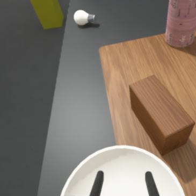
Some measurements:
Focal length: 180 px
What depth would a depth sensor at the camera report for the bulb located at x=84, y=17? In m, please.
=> 0.42
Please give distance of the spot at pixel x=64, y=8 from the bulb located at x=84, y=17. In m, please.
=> 2.42
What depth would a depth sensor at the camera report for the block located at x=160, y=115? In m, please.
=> 0.20
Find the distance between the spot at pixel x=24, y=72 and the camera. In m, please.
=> 1.88
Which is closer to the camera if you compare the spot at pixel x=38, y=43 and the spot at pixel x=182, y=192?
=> spot at pixel x=182, y=192
